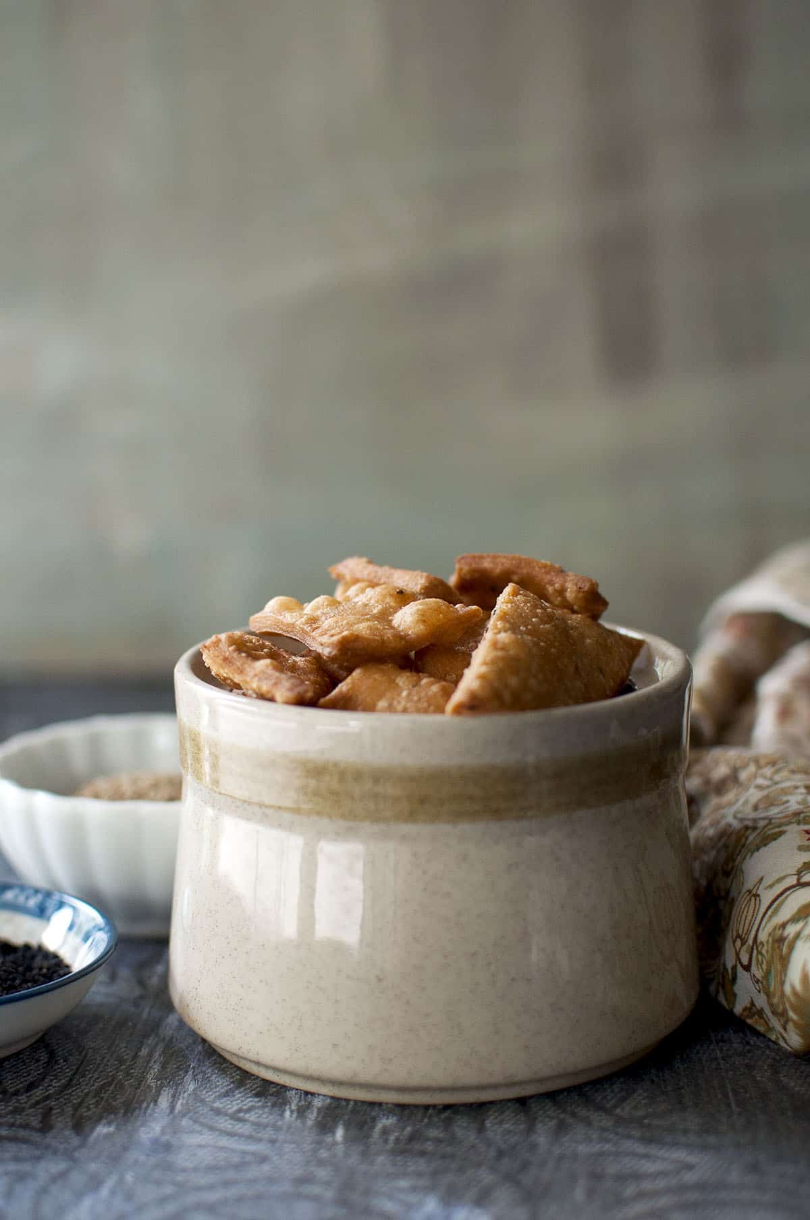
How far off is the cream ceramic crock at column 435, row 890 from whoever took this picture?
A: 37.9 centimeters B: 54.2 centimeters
A
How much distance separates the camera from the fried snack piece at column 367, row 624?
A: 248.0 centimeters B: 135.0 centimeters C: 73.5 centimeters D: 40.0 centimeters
D
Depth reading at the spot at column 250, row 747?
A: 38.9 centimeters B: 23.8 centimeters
A
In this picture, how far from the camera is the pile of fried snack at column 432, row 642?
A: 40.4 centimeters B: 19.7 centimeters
A
